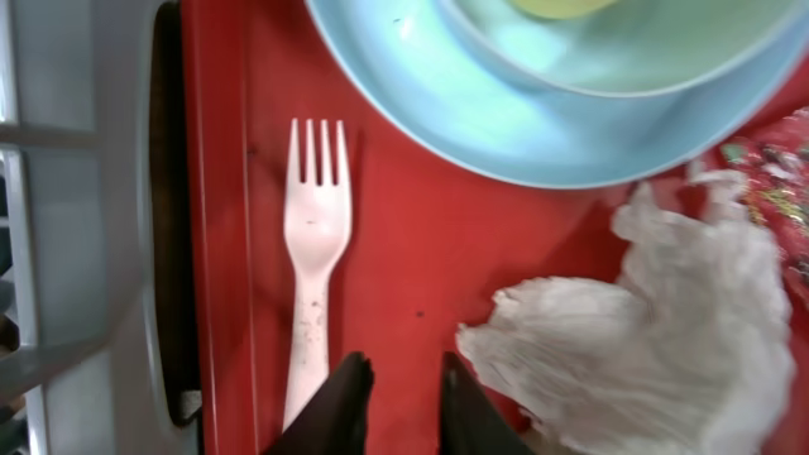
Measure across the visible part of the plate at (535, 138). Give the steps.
Actual size ≈ 14.0 cm
Opposite edges: (358, 88), (761, 106)
Apparent size = sqrt((761 - 358)^2 + (106 - 88)^2) = 403 px
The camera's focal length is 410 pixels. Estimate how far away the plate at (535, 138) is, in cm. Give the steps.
Distance = focal length * actual size / apparent size = 410 * 14.0 / 403 = 14.2 cm
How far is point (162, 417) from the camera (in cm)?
13.5
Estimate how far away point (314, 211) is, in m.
0.16
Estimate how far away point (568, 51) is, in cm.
13.7
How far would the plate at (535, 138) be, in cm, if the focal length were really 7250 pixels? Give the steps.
Distance = focal length * actual size / apparent size = 7250 * 14.0 / 403 = 251.9 cm
